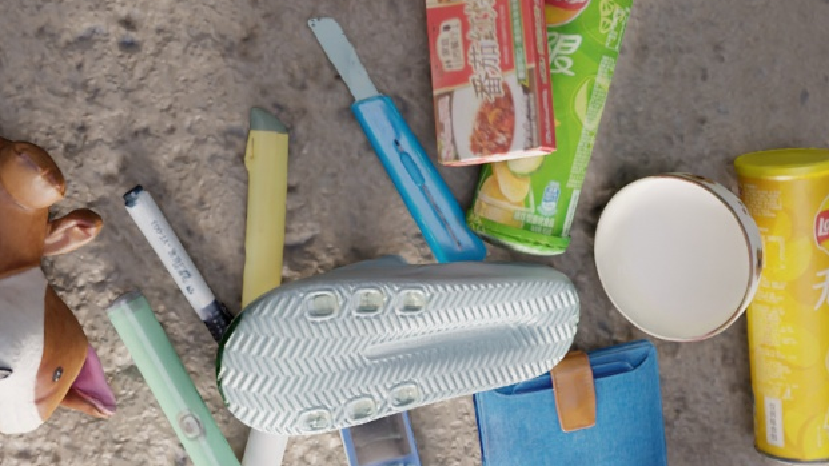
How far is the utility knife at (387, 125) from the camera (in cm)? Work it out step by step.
Edges: (316, 17), (466, 261)
Actual size parallel to the image plane ≈ 19.2 cm
Size in pixels = sqrt((466 - 316)^2 + (261 - 17)^2) = 286 px
Focal length ≈ 1220 px
Depth = focal length * actual size / size in pixels = 1220 * 19.2 / 286 = 81.9 cm
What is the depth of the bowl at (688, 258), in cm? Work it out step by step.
Edges: (593, 258), (762, 258)
Actual size parallel to the image plane ≈ 11.4 cm
Size in pixels = 762 - 593 = 169 px
Depth = focal length * actual size / size in pixels = 1220 * 11.4 / 169 = 82.3 cm
